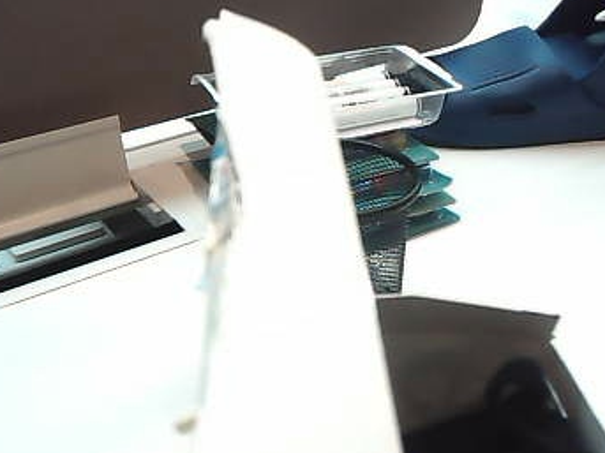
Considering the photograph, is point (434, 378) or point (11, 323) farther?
point (11, 323)

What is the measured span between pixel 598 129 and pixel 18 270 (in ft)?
1.572

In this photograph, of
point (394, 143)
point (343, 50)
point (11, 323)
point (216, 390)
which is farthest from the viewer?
point (343, 50)

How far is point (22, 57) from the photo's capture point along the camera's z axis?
0.575 m

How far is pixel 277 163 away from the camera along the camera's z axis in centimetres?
12.1

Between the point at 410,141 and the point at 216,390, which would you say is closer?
the point at 216,390

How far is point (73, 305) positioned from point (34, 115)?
0.180 metres

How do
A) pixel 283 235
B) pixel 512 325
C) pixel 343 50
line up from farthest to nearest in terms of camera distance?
pixel 343 50 > pixel 512 325 > pixel 283 235

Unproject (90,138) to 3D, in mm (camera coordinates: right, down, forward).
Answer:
(-159, -66, 598)

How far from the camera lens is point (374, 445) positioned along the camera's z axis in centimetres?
8.0

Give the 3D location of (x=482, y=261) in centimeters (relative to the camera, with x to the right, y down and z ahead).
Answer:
(12.0, 2.4, 54.1)

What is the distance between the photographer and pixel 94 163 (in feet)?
1.987

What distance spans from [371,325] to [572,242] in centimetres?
49.8

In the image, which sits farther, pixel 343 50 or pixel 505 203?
pixel 343 50

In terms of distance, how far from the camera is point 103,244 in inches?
21.96

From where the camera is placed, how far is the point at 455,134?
0.679m

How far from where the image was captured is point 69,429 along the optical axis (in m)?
0.409

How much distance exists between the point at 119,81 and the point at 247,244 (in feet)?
1.826

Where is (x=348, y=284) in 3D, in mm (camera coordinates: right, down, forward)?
(6, 7, 100)

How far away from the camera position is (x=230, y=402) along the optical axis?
81mm

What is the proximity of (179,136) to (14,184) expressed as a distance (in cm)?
16.9

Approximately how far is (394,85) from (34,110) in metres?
0.273

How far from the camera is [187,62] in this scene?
657mm
